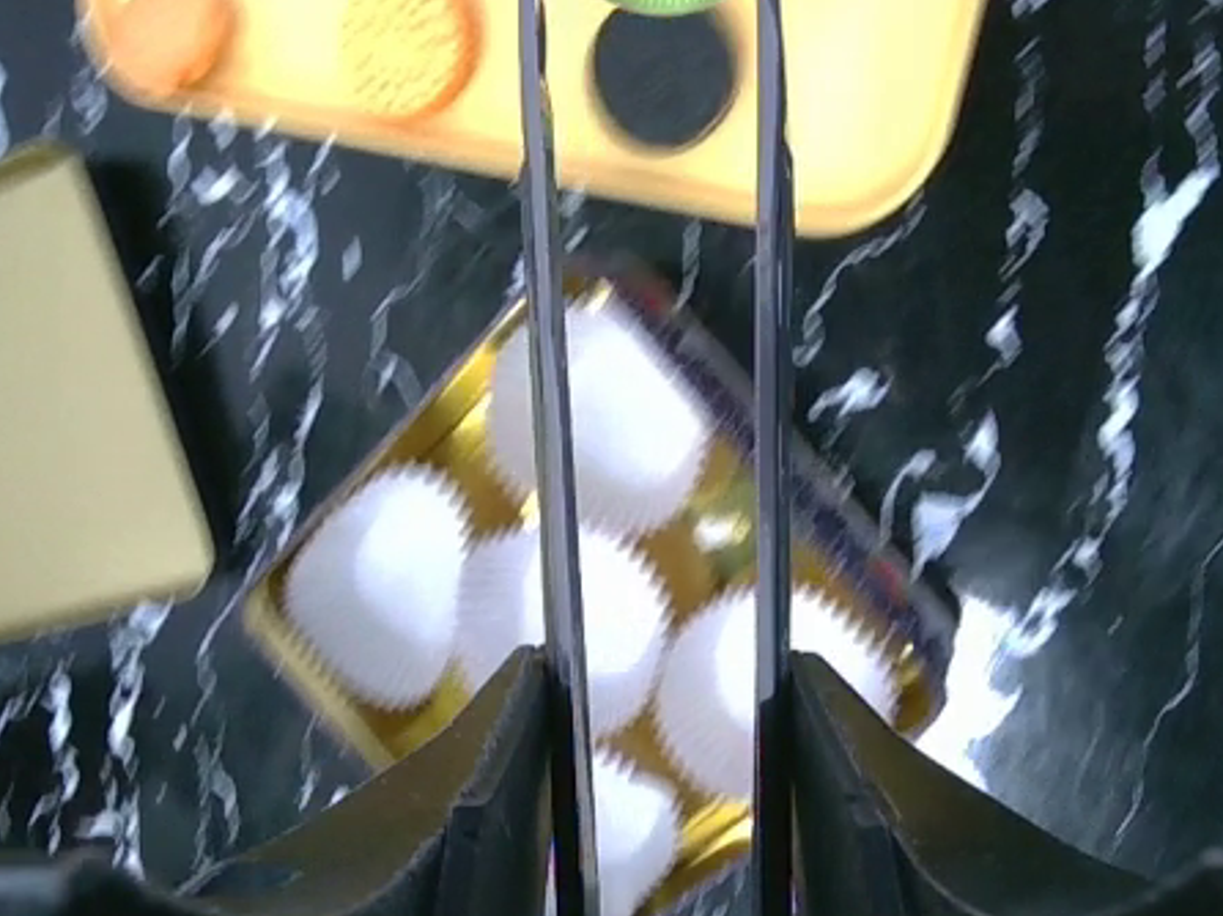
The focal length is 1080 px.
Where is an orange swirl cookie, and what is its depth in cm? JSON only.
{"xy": [412, 37], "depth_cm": 34.3}
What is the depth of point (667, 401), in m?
0.320
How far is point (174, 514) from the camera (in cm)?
42.1
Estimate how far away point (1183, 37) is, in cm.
29.2
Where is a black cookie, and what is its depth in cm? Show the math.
Position in the image: (662, 67)
Endpoints: (593, 80), (736, 80)
Apparent size = 736 − 593 = 143 px
Actual size ≈ 4.5 cm
Depth = focal length × actual size / apparent size = 1080 × 4.5 / 143 = 34.0 cm
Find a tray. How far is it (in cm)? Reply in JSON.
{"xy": [4, 451], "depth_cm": 44.2}
